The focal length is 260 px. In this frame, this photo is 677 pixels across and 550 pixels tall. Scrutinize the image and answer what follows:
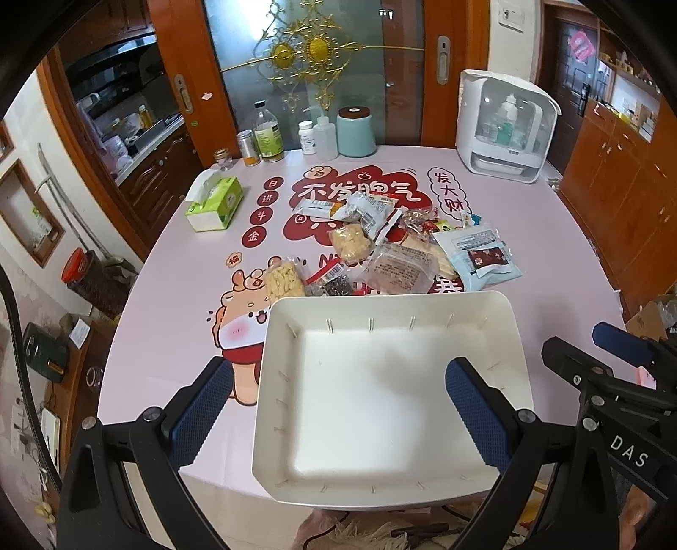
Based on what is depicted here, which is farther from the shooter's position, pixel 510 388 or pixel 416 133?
pixel 416 133

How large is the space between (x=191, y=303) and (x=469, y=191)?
0.679 meters

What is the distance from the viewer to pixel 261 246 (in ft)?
1.663

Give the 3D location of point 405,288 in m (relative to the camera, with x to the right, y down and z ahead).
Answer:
(0.103, 0.002, 0.378)

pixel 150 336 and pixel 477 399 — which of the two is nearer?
pixel 477 399

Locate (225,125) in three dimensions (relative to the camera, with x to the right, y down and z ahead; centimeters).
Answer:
(-36.3, -52.6, 67.2)

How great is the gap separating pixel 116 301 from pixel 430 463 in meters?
1.642

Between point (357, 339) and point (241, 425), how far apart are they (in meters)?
0.213

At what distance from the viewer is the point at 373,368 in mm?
348

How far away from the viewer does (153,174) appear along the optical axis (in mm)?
1211

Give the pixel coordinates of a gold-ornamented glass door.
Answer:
[313,68]

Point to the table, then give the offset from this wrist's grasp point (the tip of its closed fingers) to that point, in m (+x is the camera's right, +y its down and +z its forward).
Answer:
[550, 236], offset (0.511, -0.154, 0.327)

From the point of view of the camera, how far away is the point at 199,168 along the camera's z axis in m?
1.664

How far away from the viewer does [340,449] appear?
0.288 meters

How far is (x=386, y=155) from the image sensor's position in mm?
680

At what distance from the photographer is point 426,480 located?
0.816ft

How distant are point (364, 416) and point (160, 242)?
0.629 meters

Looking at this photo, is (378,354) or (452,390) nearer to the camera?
(452,390)

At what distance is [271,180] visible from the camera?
0.647 m
